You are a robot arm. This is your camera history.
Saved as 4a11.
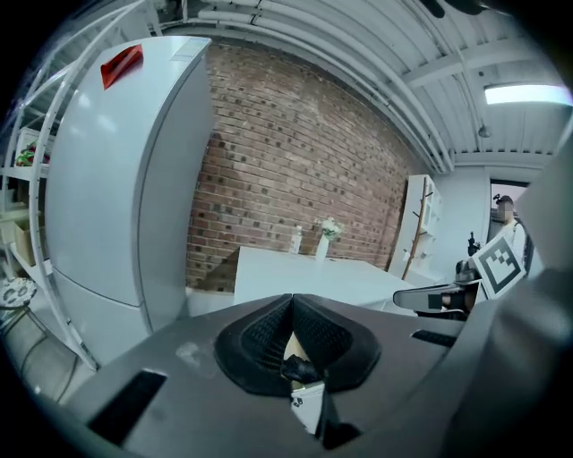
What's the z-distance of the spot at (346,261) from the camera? The distance from the camera to the spot at (346,261) is 45.1 inches.
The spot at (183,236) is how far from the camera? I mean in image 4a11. The camera sees the spot at (183,236) at a depth of 24.8 inches.
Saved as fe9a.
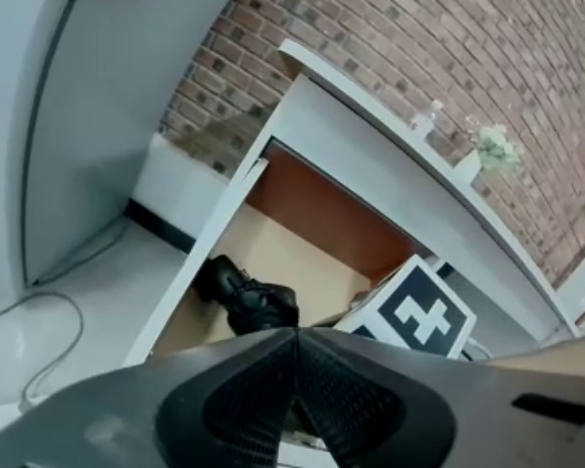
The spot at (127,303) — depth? Relative to the camera, the spot at (127,303) sits at a depth of 24.1 inches.
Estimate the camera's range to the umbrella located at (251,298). In camera coordinates, the umbrella located at (251,298) has a depth of 10.3 inches.
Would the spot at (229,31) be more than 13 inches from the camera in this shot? yes
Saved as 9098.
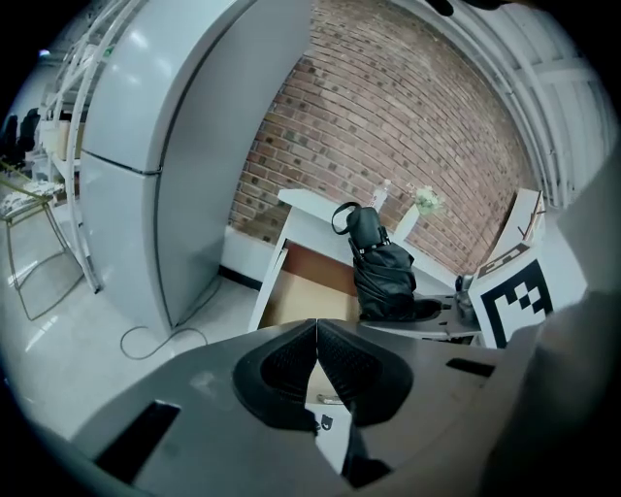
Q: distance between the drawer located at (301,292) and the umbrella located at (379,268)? The actual distance between the drawer located at (301,292) and the umbrella located at (379,268) is close to 11.4 inches.
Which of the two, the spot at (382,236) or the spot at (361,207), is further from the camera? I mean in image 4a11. As for the spot at (382,236) and the spot at (361,207), the farther away is the spot at (382,236).
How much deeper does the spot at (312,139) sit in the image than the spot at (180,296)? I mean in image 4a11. Compared with the spot at (180,296), the spot at (312,139) is farther from the lens by 10.7 inches.
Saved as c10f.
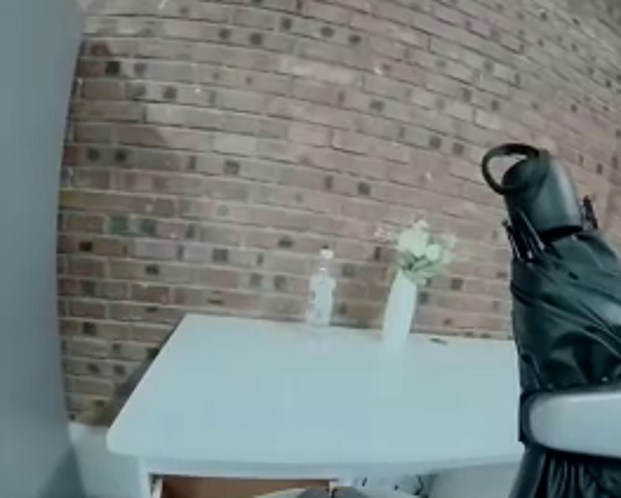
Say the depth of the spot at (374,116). From the lens, the spot at (374,116) is about 38.4 inches away.
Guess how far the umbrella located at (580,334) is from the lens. Seen from the camera, the umbrella located at (580,334) lies at a depth of 5.3 inches.
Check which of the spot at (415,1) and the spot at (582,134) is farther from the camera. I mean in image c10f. Of the spot at (415,1) and the spot at (582,134), the one sitting further away is the spot at (582,134).
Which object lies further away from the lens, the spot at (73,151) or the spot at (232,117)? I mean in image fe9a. Comparing the spot at (232,117) and the spot at (73,151), the more distant object is the spot at (232,117).
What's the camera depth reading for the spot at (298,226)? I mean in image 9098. The distance between the lens and the spot at (298,226) is 11.3 inches.
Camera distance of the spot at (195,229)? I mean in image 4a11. From where the picture was taken, the spot at (195,229) is about 29.9 inches away.
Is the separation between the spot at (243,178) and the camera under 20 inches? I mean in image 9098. no
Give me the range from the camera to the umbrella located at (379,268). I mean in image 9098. Relative to the camera, the umbrella located at (379,268) sits at a depth of 5.7 inches.
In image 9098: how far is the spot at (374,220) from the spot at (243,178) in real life The direct distance between the spot at (243,178) and the spot at (374,220) works out to 31.5 inches.
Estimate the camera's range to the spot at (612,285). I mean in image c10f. The spot at (612,285) is at a depth of 5.5 inches.
